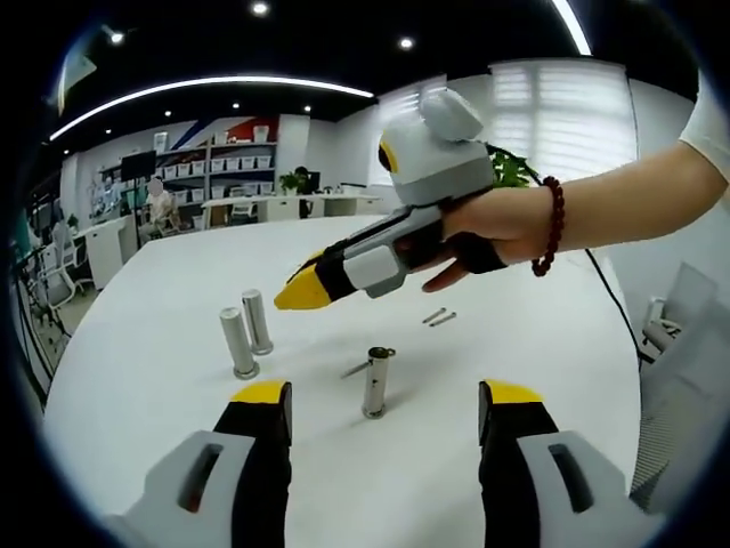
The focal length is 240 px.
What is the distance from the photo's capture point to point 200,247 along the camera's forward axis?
0.550 metres

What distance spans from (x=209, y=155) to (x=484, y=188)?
17.918 feet

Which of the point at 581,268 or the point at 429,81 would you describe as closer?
the point at 581,268

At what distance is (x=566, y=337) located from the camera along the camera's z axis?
0.273 metres

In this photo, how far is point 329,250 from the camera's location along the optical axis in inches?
7.78

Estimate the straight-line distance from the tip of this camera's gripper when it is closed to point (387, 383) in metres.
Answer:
0.092

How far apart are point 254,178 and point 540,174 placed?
16.406 feet

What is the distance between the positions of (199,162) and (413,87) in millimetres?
4310

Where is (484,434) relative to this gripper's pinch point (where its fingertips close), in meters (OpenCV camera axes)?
(0.038, 0.005, -0.039)

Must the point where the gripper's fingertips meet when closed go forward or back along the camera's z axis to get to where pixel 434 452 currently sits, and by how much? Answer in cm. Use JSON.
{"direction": "forward", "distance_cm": 1.9}

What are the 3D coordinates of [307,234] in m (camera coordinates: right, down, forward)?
(-0.234, -0.138, 0.733)

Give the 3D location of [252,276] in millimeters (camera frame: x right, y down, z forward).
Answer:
(-232, -2, 391)

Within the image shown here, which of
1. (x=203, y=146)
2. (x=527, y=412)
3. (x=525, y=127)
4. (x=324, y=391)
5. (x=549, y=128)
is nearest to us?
(x=527, y=412)

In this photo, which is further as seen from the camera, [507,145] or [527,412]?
[507,145]

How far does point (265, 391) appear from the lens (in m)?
0.089

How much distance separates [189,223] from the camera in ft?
12.075

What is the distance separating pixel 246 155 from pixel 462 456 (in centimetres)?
554.0

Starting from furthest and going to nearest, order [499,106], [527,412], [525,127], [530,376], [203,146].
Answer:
[203,146]
[499,106]
[525,127]
[530,376]
[527,412]

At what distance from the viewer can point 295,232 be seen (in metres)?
0.760

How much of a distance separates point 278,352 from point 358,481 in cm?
15.3

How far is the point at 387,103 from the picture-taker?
3.554m

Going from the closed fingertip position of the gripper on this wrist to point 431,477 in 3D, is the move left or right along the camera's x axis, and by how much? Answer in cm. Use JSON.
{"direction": "right", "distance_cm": 2.9}

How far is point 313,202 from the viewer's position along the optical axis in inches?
170.63

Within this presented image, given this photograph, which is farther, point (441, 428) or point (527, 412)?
point (441, 428)

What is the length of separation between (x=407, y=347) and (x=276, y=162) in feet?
18.103

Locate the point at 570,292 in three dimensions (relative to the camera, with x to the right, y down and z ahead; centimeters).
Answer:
(45.1, 3.5, 44.3)

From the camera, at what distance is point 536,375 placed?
0.207 meters
